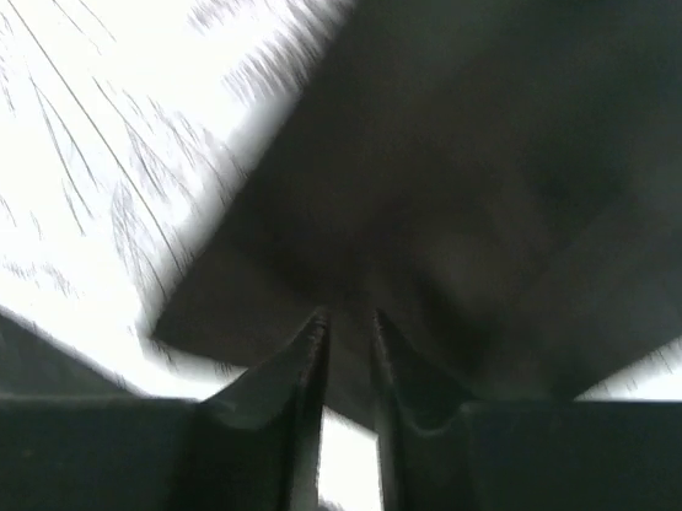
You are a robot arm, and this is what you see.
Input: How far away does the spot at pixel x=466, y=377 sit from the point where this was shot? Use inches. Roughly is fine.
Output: 8
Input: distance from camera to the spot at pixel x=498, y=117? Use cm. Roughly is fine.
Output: 15
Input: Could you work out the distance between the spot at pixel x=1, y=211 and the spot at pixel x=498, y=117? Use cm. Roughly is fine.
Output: 18
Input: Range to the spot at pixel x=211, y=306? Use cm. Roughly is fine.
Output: 19
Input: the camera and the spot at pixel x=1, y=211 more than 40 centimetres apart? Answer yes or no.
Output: No
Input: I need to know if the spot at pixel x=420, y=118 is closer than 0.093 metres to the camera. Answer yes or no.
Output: No
